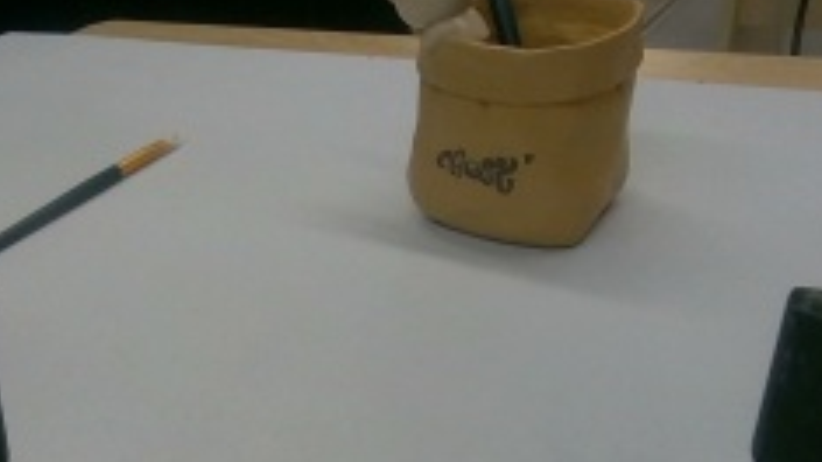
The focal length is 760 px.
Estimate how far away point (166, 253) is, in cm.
33.2
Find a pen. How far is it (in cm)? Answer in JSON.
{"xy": [159, 148], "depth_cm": 41.6}
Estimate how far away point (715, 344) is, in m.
0.23
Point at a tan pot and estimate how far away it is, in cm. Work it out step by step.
Location: (519, 166)
Opposite edges: (420, 103), (628, 126)
Apparent size = sqrt((628 - 420)**2 + (126 - 103)**2) = 209 px
True size ~ 7.5 cm
Depth = focal length * true size / apparent size = 760 * 7.5 / 209 = 27.3 cm
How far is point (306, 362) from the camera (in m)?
0.26
